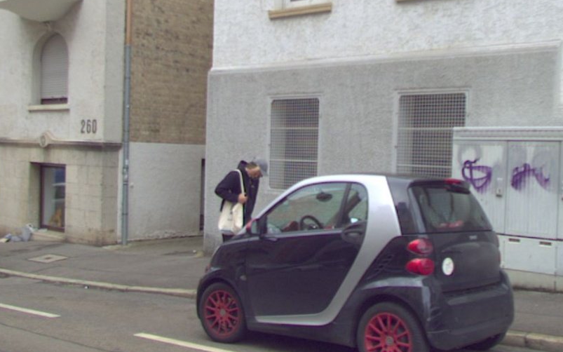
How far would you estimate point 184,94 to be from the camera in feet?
52.3

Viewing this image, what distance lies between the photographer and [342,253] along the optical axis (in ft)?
17.7

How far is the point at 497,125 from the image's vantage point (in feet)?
26.8

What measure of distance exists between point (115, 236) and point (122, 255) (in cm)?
117

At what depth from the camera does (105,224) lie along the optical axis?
14.5 metres

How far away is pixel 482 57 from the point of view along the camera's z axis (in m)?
8.74

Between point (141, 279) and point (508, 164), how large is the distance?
18.7 feet

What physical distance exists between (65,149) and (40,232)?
7.59 feet

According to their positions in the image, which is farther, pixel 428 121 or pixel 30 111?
pixel 30 111

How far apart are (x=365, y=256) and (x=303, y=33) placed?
6.10 meters

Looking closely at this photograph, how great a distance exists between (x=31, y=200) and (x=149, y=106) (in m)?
3.81

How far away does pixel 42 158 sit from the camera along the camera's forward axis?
15.9m

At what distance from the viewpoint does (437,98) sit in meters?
9.61

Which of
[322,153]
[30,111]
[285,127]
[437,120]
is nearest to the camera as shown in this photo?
[437,120]

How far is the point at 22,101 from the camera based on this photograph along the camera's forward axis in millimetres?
16500

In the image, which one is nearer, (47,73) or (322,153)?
(322,153)

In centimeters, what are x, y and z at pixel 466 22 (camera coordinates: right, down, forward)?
(238, -192, 897)

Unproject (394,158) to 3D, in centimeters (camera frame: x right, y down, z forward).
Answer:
(156, -24, 965)

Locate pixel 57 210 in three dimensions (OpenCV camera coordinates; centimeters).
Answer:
(-529, 79, 1657)

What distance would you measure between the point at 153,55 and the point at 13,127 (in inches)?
164

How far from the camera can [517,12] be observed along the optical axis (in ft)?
28.0

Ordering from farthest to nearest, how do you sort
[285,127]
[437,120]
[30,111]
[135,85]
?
[30,111] > [135,85] > [285,127] > [437,120]
